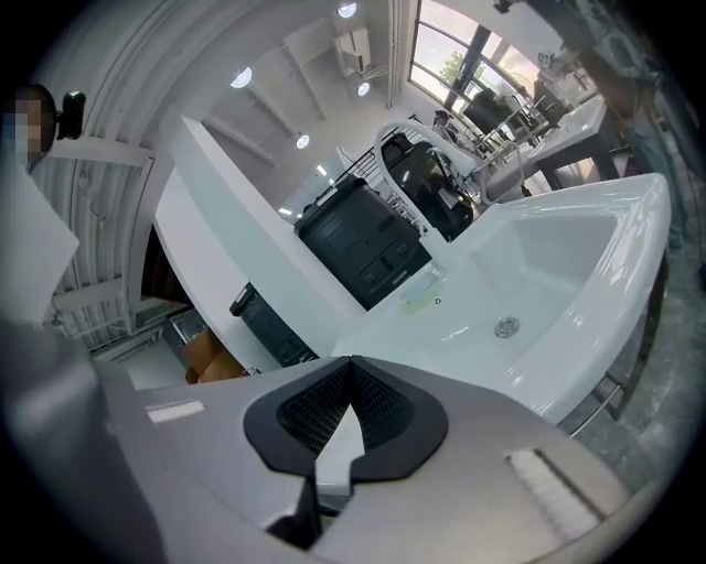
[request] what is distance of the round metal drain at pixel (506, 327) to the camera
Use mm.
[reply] About 294 mm from the camera.
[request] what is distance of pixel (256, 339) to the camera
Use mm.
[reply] About 1105 mm from the camera.
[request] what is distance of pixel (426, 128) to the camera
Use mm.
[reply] About 189 mm from the camera.
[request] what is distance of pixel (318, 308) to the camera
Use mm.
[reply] About 586 mm from the camera.
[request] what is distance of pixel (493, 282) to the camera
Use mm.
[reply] About 348 mm from the camera.
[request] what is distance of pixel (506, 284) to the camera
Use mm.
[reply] About 335 mm from the camera.
